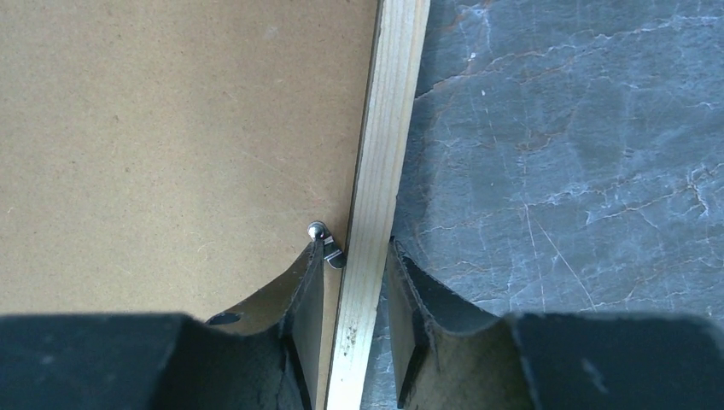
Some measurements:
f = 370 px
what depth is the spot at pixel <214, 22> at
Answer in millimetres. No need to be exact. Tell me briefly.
Estimated at 130 millimetres.
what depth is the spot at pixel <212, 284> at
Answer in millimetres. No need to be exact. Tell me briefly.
Estimated at 159 millimetres.
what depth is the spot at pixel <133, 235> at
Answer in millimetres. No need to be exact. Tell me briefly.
Estimated at 153 millimetres.
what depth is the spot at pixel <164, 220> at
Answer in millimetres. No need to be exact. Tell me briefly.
Estimated at 151 millimetres.
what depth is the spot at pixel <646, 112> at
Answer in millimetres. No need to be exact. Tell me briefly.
Estimated at 145 millimetres.
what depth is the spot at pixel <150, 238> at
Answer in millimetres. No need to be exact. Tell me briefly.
Estimated at 154 millimetres.
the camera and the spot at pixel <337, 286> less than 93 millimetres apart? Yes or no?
No.
